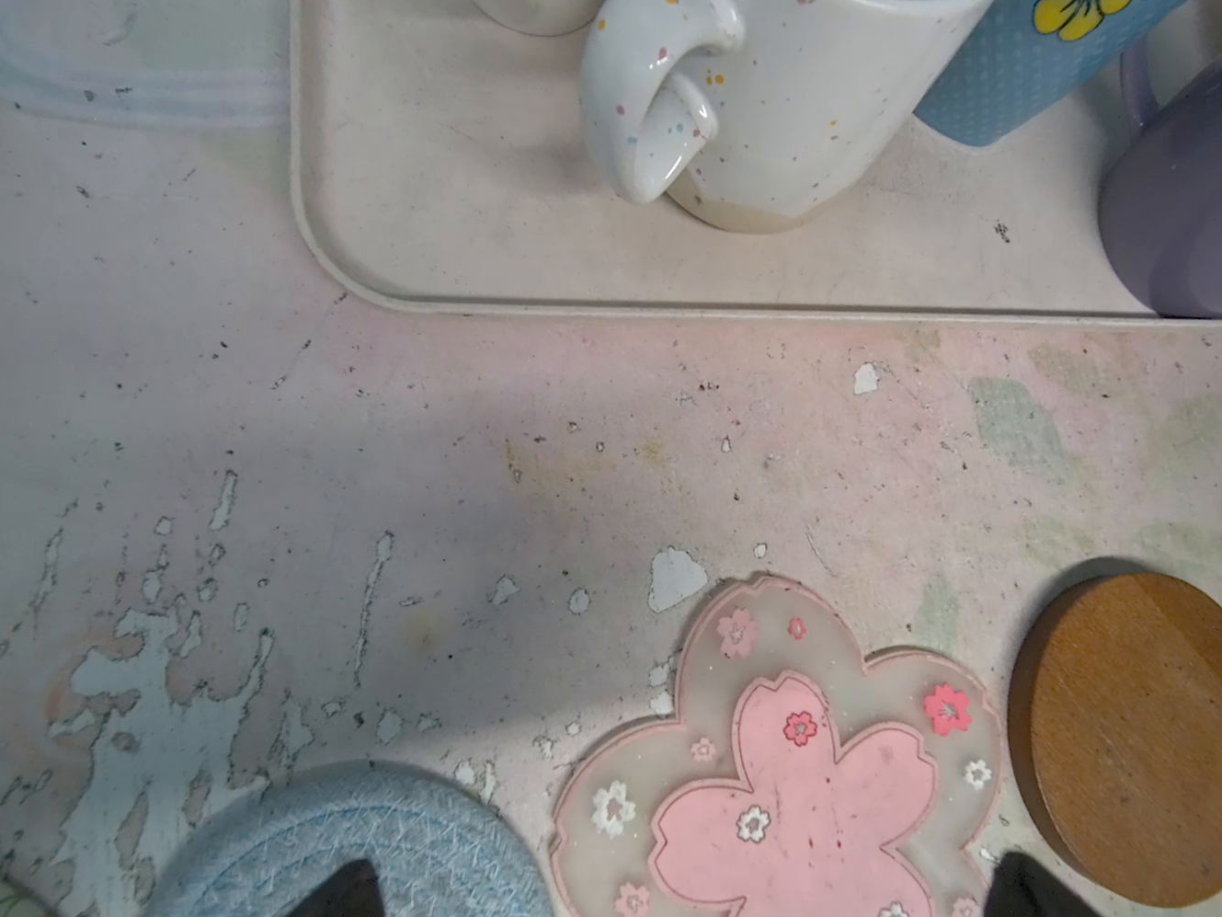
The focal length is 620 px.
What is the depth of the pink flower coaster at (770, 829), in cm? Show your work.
Real size ≈ 14.8 cm
Edges: (563, 793), (991, 812)
Size in pixels = √((991 - 563)² + (812 - 793)²) = 428 px
Depth = focal length · real size / size in pixels = 620 · 14.8 / 428 = 21.4 cm
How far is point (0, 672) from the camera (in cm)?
16.4
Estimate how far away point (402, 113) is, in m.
0.203
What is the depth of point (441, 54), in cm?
20.8
